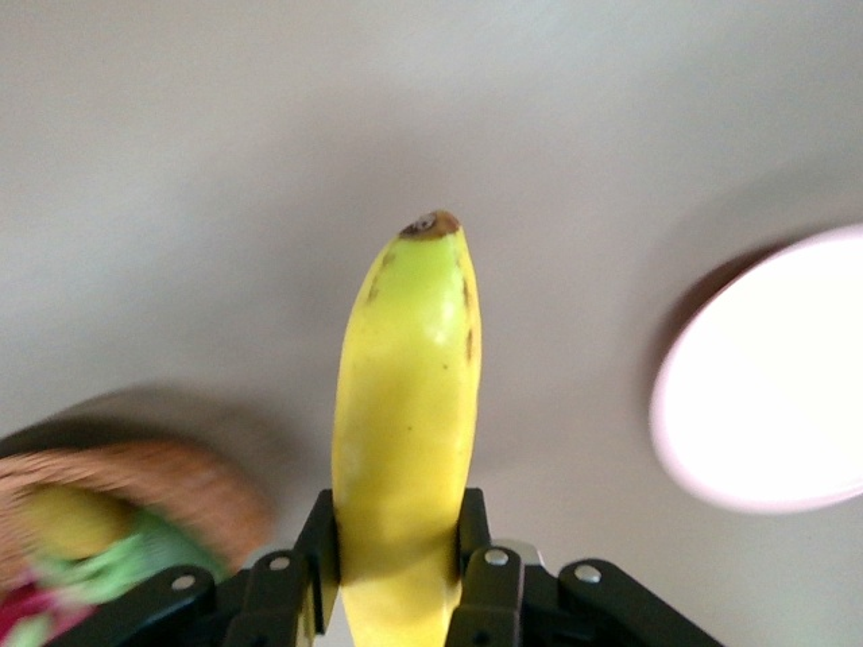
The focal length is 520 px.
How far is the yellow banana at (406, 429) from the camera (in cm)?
13.2
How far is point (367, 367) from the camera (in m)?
0.124
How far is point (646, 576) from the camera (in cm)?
42.9
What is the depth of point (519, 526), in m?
0.410
